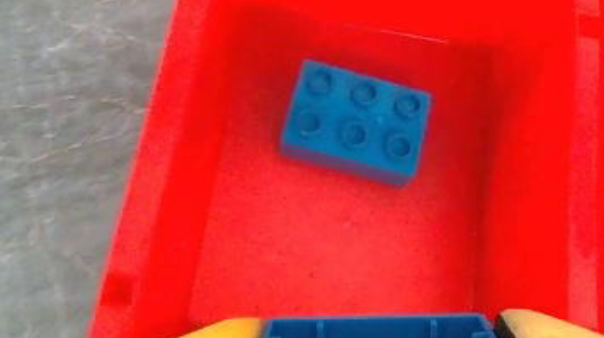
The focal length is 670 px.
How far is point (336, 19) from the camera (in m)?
0.260
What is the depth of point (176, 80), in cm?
16.8
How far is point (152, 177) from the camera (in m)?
0.159
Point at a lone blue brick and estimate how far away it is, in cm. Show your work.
Position in the image: (354, 118)
Edge pixels: (290, 104), (423, 141)
Span in pixels = √((423 − 290)² + (141 − 104)²) = 138 px
Real span ≈ 4.8 cm
Depth = focal length × real span ÷ span in pixels = 670 × 4.8 ÷ 138 = 23.3 cm
